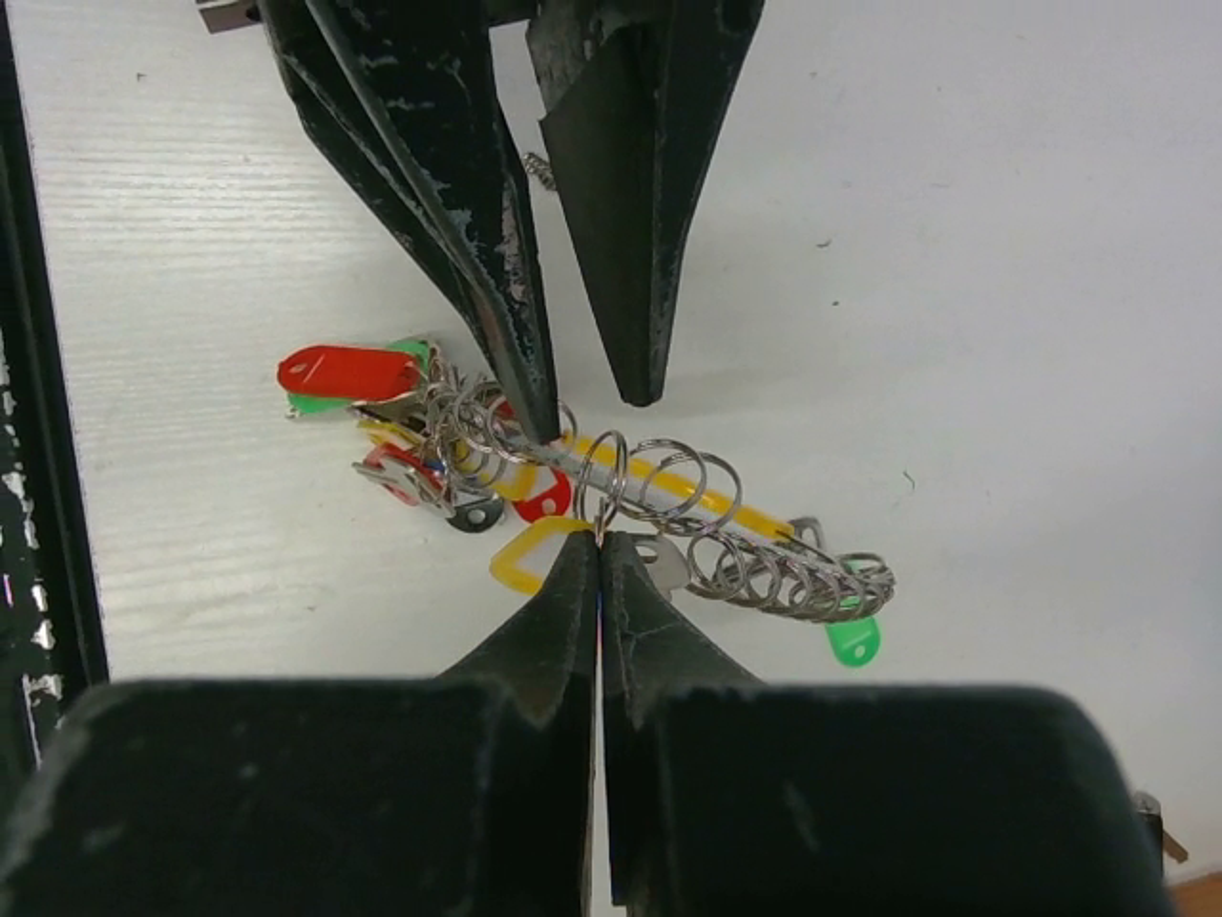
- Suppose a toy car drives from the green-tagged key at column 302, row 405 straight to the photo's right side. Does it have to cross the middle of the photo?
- Yes
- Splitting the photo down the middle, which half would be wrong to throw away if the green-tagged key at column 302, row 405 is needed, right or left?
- Left
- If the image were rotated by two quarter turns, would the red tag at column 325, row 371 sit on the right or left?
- Right
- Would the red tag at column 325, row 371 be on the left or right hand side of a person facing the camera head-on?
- Right
